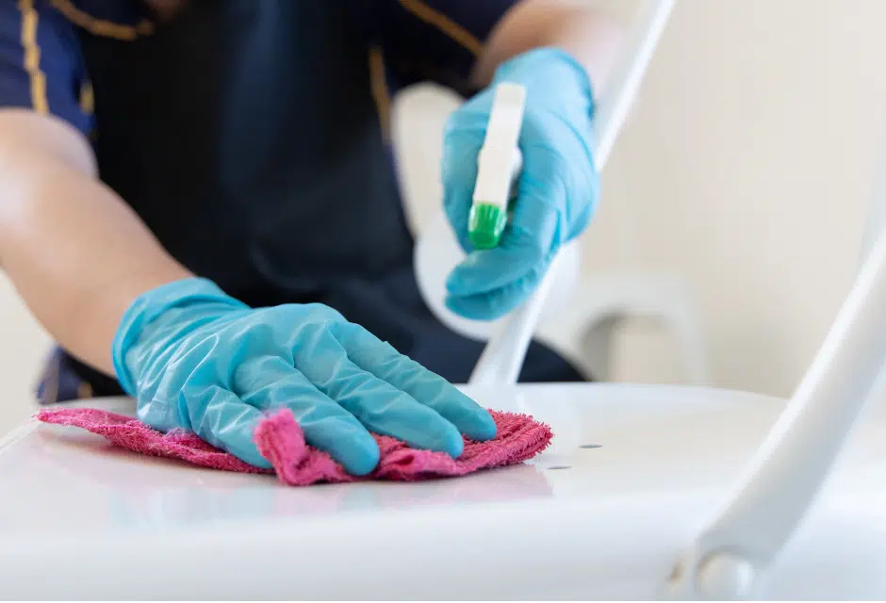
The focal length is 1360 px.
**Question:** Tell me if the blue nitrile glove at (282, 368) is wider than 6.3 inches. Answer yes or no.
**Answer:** No

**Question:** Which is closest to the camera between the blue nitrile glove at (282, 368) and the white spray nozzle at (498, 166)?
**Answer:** blue nitrile glove

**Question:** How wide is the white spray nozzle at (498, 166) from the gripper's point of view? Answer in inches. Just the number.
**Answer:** 1.0

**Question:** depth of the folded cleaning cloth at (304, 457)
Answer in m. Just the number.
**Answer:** 0.613

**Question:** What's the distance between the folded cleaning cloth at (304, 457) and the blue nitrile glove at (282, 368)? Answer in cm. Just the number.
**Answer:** 7.6

